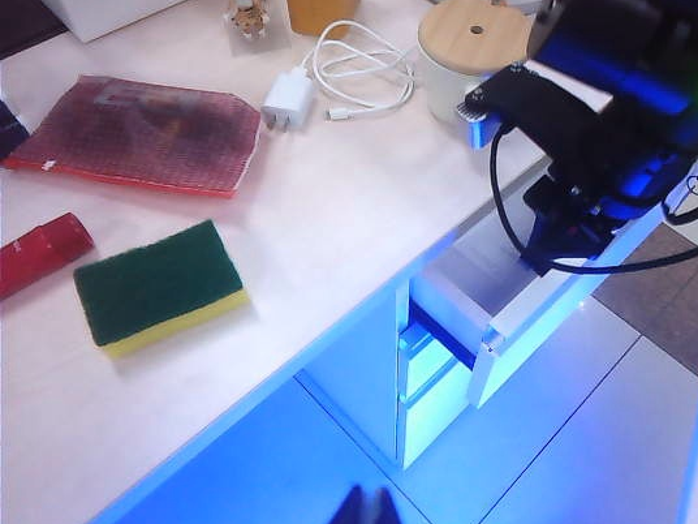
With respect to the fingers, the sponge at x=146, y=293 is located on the left.
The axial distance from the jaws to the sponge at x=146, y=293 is 28.9 centimetres.
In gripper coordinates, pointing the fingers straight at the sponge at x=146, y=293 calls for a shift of 19.2 centimetres left and 14.5 centimetres down.
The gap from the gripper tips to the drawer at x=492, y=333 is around 40.6 centimetres.
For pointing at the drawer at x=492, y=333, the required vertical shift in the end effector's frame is down.
